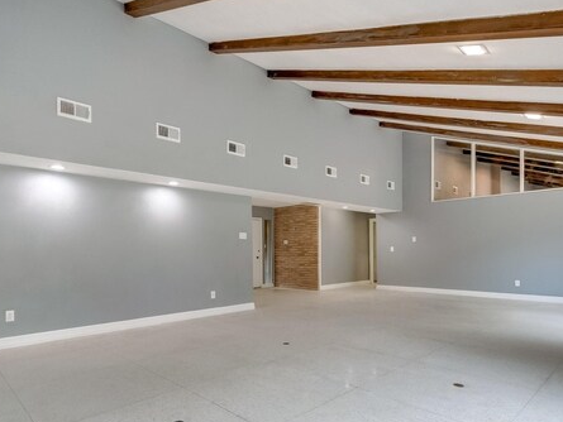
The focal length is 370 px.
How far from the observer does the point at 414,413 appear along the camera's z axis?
2.79m

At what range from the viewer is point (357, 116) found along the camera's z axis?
952cm

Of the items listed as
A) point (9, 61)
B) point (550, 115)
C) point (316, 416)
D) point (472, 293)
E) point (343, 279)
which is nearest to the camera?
point (316, 416)

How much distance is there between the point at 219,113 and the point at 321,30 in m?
2.23

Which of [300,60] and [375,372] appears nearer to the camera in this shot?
[375,372]

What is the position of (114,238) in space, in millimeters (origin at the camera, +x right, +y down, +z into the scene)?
(-2600, 431, 5540)

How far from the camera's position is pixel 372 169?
391 inches

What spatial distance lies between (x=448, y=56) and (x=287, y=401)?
14.5 ft

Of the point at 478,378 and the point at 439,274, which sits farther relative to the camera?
the point at 439,274

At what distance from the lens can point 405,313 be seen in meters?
6.95

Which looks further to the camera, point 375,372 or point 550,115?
point 550,115

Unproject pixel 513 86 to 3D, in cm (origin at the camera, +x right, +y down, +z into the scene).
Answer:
(297, -158, 496)

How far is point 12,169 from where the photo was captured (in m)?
4.64

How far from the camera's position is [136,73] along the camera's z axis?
524 centimetres

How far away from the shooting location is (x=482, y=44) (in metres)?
4.23

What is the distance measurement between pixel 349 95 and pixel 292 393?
20.1 ft

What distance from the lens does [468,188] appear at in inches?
402

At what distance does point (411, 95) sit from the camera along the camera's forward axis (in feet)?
22.4

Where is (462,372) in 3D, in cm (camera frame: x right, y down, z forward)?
(185, 166, 374)

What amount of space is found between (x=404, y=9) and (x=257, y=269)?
27.2 ft

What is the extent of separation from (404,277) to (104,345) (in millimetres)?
8509

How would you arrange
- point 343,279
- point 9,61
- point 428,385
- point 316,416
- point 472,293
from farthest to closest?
point 343,279 → point 472,293 → point 9,61 → point 428,385 → point 316,416

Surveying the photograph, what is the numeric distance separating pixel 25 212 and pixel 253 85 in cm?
435
